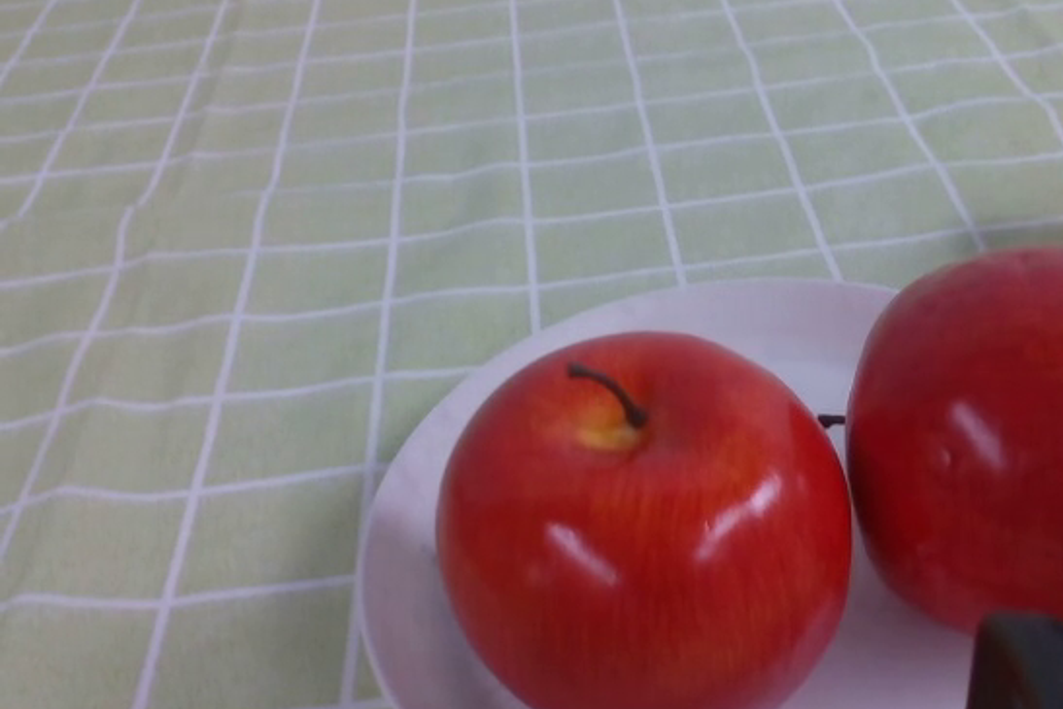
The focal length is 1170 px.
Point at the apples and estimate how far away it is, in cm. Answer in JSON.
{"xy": [640, 531], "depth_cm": 19.9}
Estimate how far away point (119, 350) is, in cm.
37.4
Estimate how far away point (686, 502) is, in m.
0.20
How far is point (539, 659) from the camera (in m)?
0.21
